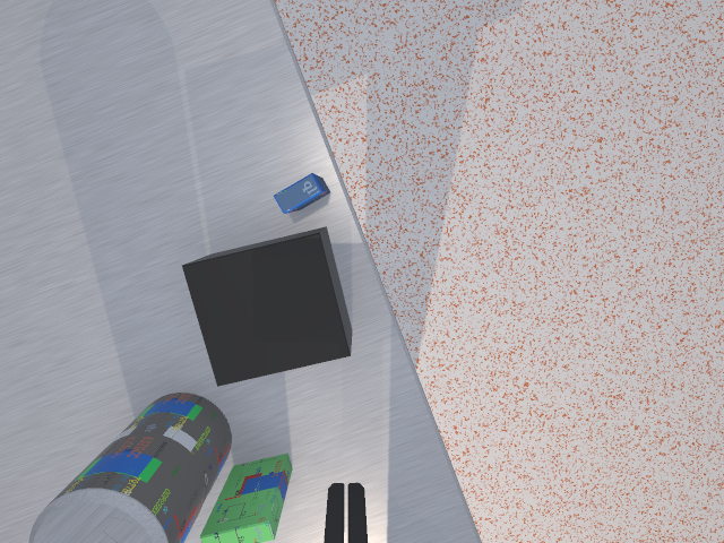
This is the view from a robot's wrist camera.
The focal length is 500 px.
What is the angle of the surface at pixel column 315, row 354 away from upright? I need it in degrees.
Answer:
90
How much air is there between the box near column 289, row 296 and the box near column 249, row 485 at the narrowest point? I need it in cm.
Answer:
7.6
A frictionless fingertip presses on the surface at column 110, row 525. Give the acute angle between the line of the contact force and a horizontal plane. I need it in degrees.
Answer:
90
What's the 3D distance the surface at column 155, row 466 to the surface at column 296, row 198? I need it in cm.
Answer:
15.6
